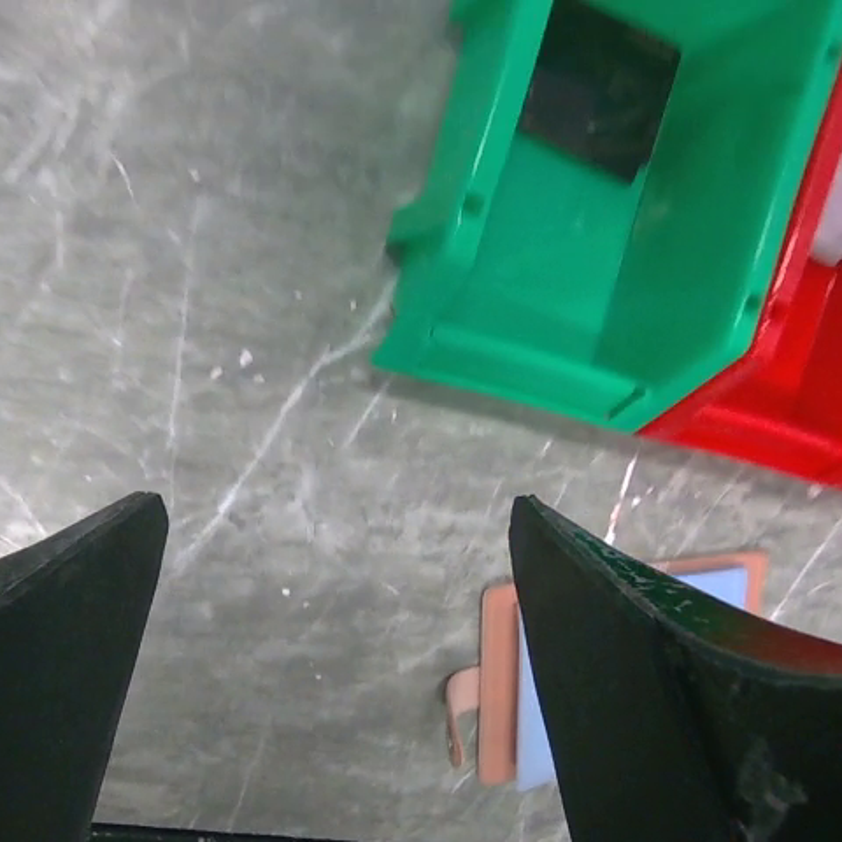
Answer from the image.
Operator: If I wanted my jaws lined up with the green bin seen at (565, 288), how far would I slide sideways? Measure in inches. Format: JSON Positive means right.
Robot: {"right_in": 3.4}
Operator: Tool tip moves 13 in along its heading. Still short of the red bin seen at (823, 404) afterwards? Format: JSON
Robot: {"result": false}
Operator: how far forward must the claw go to be level with the green bin seen at (565, 288)
Measure in inches. Format: JSON
Robot: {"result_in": 6.4}
